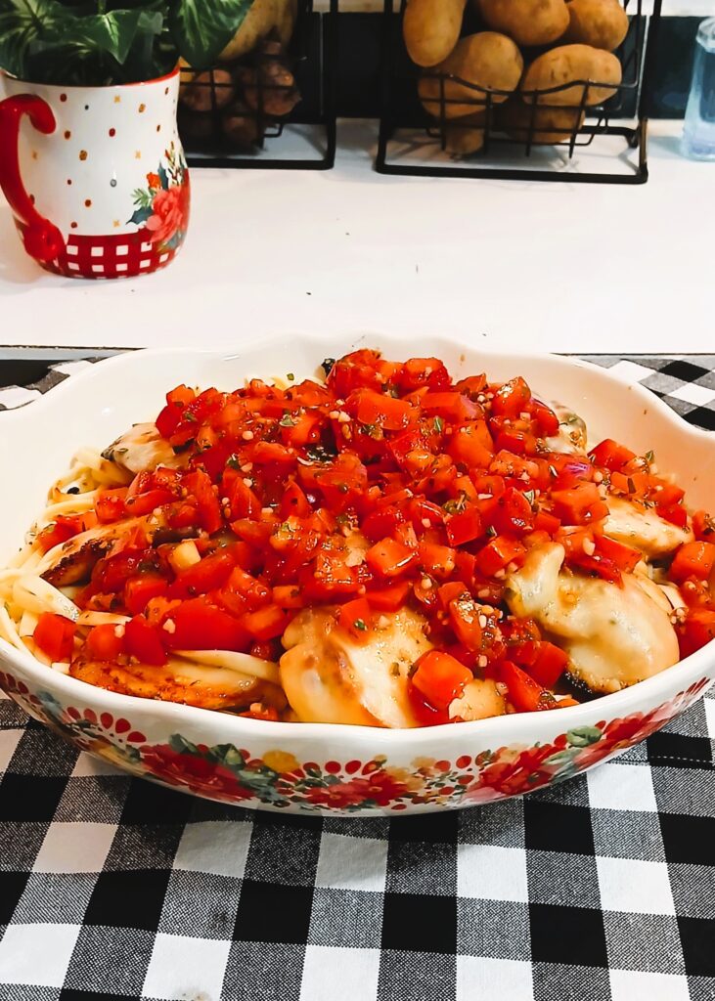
[request] The grilled chicken piece at x=179, y=682 to the chopped tomato piece at x=204, y=628, how far?
Options: 2.1 cm | 1.1 cm
[reply] 2.1 cm
[request] Which is closer: the potato at x=474, y=69, the grilled chicken piece at x=179, y=682?
Options: the grilled chicken piece | the potato
[reply] the grilled chicken piece
[request] what depth is the chopped tomato piece at x=204, y=628 at
Options: 54.9 cm | 37.0 cm
[reply] 54.9 cm
[request] Is it the case that the spot at pixel x=534, y=158 is closer to the camera than the spot at pixel x=472, y=779?
Options: No | Yes
[reply] No
[request] Depth reading at the spot at pixel x=224, y=816?
Options: 80.8 cm | 115.4 cm | 56.5 cm
[reply] 56.5 cm
[request] depth from camera for the spot at pixel x=239, y=149
Options: 81.3 cm | 137.6 cm
[reply] 137.6 cm
[request] How far is the spot at pixel x=472, y=779 located from the potato at x=474, y=69?
Options: 82.9 cm | 178.0 cm
[reply] 82.9 cm
